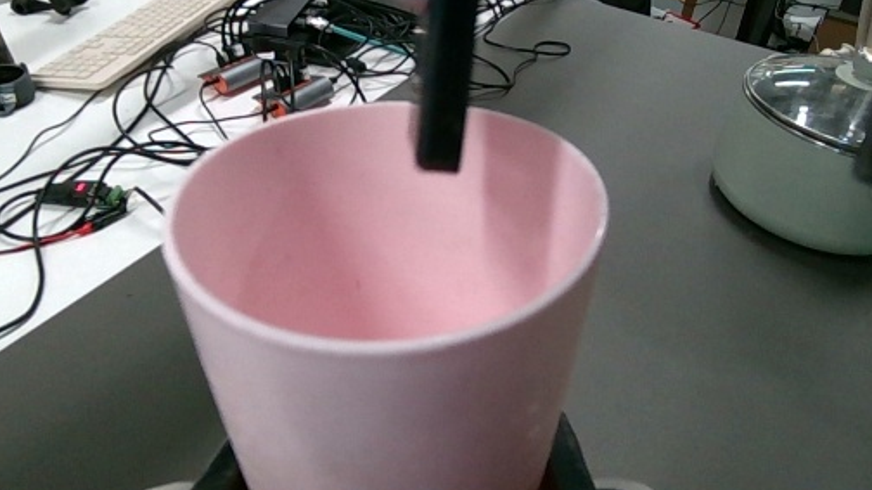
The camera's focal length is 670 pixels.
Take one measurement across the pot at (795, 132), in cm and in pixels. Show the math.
True size ≈ 22.3 cm
Edge pixels: (820, 57), (824, 250)
Size in the image = √((824 - 820)² + (250 - 57)²) = 193 px
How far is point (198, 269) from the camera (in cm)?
11.0
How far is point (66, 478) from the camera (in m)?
0.481
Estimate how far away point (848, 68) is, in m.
0.730
